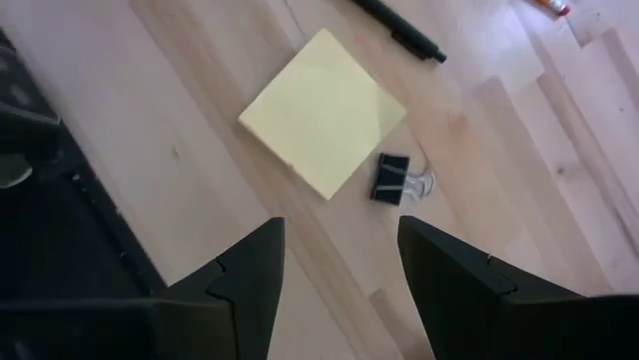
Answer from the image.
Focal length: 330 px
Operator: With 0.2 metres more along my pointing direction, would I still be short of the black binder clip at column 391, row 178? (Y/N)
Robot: N
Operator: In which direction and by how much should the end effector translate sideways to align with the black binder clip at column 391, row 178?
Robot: 0.038 metres right
